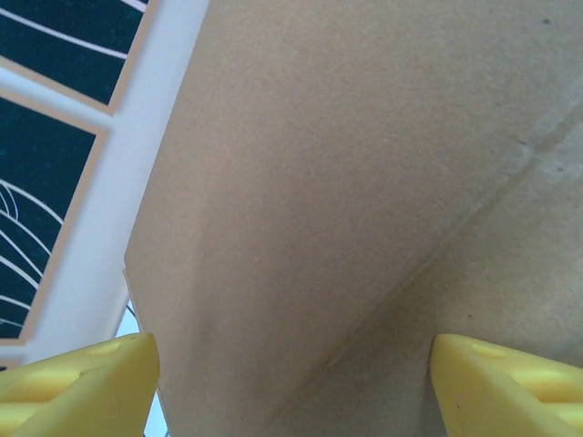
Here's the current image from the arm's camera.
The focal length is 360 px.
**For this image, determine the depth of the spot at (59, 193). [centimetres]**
48.5

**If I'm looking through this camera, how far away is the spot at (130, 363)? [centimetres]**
7.9

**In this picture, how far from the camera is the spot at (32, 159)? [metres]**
0.455

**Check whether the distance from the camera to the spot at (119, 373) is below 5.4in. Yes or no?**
Yes

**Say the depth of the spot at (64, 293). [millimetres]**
522

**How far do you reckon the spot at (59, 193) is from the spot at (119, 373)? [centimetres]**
50.1

